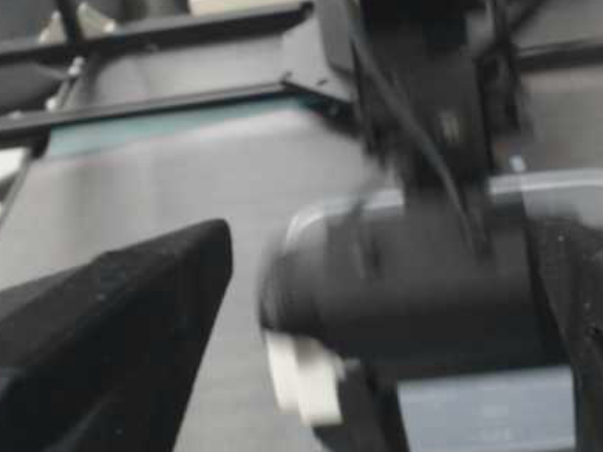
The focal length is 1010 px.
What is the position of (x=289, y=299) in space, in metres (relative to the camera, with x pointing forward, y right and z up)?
(0.295, -0.003, -0.021)

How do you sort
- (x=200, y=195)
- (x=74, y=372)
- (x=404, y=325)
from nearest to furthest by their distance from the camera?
1. (x=74, y=372)
2. (x=404, y=325)
3. (x=200, y=195)

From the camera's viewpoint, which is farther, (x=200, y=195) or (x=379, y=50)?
(x=200, y=195)

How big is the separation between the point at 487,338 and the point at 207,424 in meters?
0.249

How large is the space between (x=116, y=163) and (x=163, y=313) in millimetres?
581

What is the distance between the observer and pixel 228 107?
29.46 inches

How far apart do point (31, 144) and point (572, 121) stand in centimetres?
39.6

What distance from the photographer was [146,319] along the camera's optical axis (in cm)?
12.6

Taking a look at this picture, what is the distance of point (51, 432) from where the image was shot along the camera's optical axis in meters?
0.098

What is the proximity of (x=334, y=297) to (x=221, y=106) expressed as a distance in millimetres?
476

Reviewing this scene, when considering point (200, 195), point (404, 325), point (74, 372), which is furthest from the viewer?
point (200, 195)

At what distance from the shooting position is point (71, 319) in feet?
0.342

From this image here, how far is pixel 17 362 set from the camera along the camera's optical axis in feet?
0.303

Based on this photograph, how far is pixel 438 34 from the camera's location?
1.054 ft

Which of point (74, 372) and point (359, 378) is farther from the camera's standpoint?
point (359, 378)

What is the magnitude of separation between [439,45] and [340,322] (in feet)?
0.317

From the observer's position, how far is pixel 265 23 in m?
0.842

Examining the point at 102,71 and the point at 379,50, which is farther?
the point at 102,71

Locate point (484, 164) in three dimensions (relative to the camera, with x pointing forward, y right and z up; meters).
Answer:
(0.314, 0.058, 0.019)

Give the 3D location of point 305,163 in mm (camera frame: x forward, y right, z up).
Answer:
(674, 3, 42)

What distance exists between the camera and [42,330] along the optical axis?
10.0 centimetres

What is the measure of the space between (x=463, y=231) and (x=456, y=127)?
3.9 centimetres

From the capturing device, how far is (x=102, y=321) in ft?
0.363
